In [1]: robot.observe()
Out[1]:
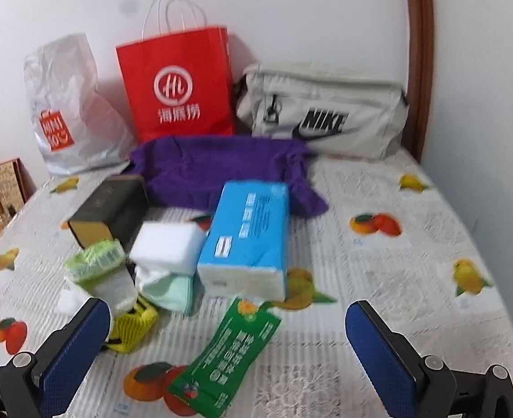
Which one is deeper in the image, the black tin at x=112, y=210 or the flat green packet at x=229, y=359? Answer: The black tin.
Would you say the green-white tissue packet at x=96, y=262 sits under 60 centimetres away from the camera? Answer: Yes.
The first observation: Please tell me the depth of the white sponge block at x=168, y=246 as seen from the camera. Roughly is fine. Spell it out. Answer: Twenty-eight centimetres.
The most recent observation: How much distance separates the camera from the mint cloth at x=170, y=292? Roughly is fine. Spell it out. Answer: Twenty-nine centimetres.
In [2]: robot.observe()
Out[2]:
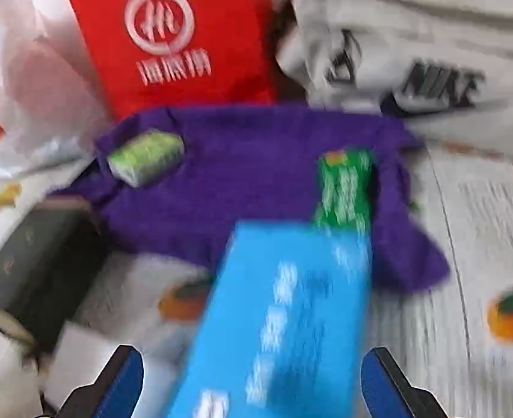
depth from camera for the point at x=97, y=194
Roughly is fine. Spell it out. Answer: Thirty-eight centimetres.
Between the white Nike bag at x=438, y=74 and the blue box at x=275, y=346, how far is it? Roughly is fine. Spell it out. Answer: Thirty-two centimetres.
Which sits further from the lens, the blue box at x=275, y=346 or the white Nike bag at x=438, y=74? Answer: The white Nike bag.
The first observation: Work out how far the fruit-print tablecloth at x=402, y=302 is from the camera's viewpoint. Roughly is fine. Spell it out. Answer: Twenty-eight centimetres.
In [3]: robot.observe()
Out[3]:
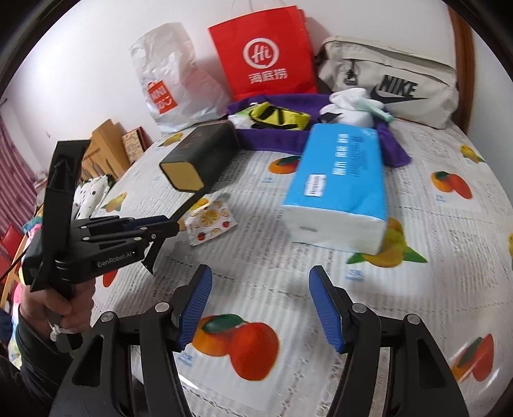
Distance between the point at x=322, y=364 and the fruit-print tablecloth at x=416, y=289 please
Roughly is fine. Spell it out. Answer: Eleven centimetres.
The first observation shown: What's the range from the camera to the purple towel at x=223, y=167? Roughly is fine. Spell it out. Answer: Fifty-three centimetres.
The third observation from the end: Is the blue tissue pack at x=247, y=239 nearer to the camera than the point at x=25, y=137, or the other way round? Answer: The blue tissue pack at x=247, y=239.
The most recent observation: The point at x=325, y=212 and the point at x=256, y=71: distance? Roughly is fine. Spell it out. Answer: Forty-four centimetres.
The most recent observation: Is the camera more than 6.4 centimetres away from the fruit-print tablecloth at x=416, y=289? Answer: Yes.
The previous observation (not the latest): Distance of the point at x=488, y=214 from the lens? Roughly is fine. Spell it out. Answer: Twenty-nine centimetres.
